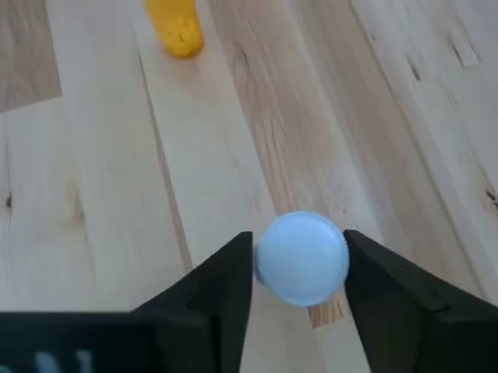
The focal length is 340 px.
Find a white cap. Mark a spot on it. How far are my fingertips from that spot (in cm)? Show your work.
Where the fingertips would meet: pixel (300, 246), depth ≈ 10.9 cm
White cap: pixel (303, 260), depth ≈ 9.3 cm
Forward = object depth − fingertip depth = 9.3 − 10.9 = -1.6 cm
Right of the fingertips ≈ -0.1 cm
Down from the fingertips ≈ 0.1 cm
Distance = √(forward² + right² + down²) = √((-1.6)² + (-0.1)² + 0.1²) = 1.6 cm
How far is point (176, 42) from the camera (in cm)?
16.9
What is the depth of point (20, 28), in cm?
18.5
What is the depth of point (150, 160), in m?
0.166
